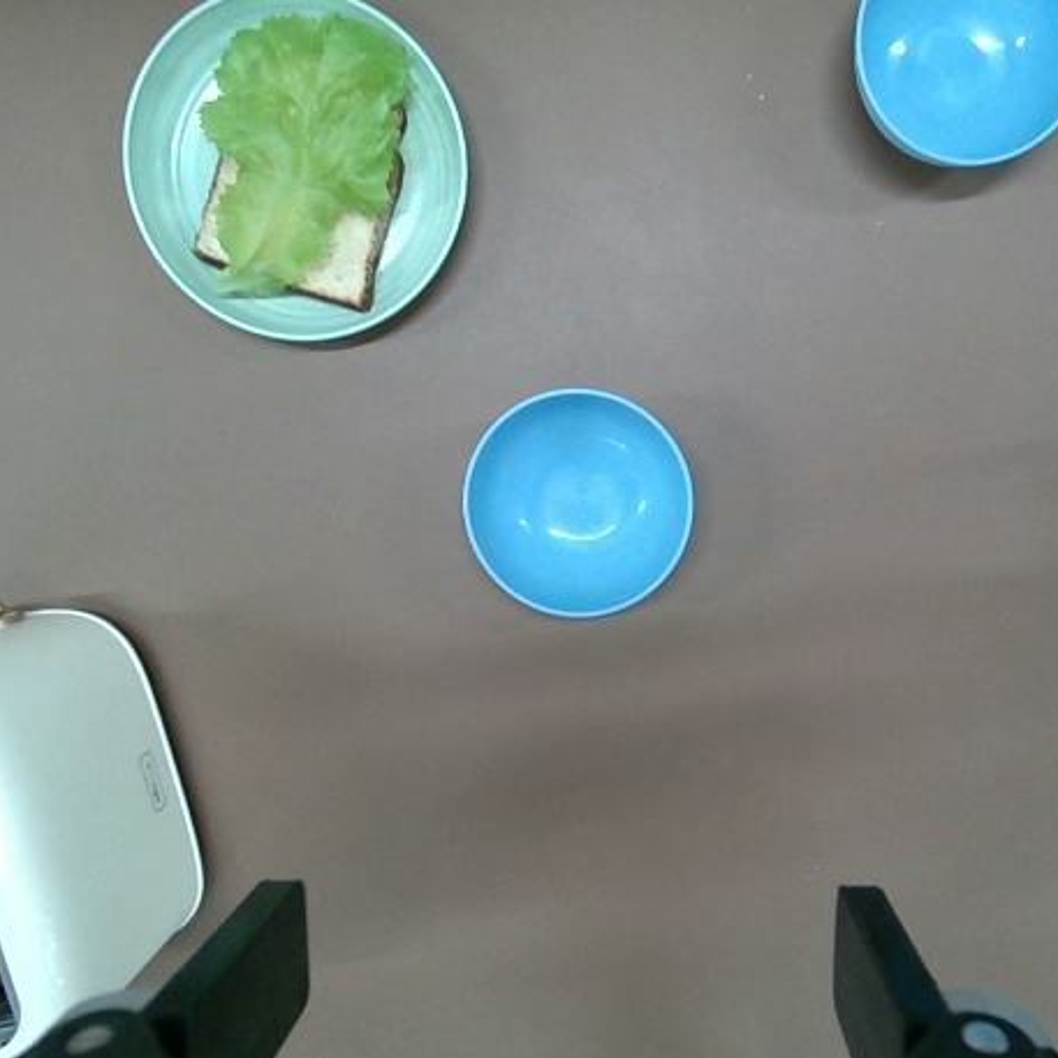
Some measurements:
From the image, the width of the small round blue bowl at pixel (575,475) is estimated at 136 millimetres.
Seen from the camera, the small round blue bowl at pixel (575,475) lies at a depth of 562 millimetres.
